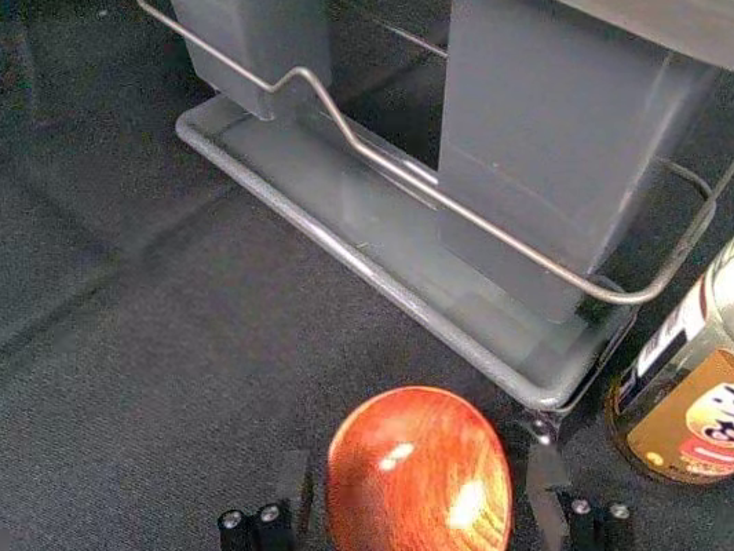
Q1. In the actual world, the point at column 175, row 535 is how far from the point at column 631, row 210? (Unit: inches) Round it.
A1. 7

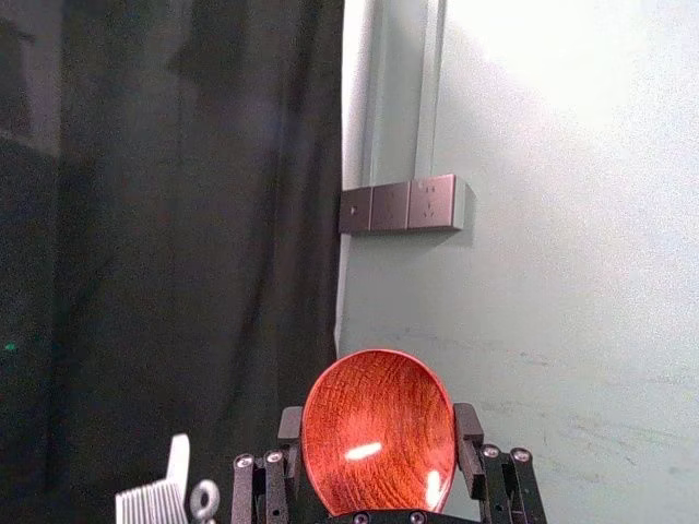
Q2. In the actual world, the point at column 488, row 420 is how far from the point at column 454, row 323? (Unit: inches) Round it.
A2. 6

